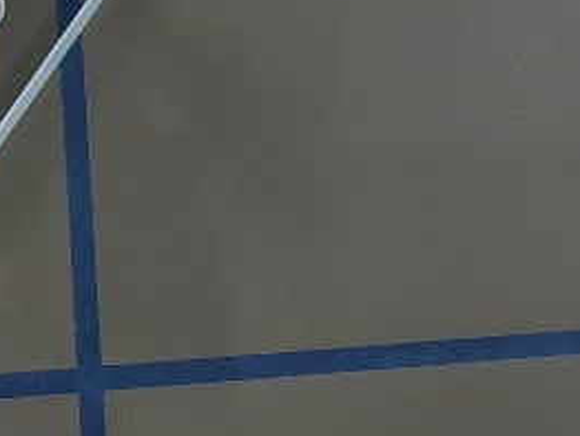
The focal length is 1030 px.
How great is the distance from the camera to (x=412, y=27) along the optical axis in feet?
1.44

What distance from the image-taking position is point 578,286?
428 millimetres

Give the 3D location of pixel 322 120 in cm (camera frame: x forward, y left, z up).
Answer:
(42.9, -1.3, 4.0)

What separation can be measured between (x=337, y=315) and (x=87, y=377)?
0.339 feet

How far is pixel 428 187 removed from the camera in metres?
0.43

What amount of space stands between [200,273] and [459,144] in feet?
0.39

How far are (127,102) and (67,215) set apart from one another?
0.173 feet

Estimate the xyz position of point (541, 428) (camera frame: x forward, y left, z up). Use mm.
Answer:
(417, -101, -85)

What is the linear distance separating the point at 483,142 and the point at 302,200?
3.13 inches

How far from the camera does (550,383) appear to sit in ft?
1.38

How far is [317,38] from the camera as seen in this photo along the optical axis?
0.43 meters

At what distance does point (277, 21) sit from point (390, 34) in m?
0.05

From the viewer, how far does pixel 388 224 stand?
42.5 centimetres

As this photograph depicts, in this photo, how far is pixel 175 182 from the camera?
0.42 metres

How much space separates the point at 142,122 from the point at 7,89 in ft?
0.19

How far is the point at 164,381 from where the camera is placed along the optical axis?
406mm

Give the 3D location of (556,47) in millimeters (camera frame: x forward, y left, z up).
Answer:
(444, -111, 71)

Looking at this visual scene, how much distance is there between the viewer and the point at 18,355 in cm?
40.2
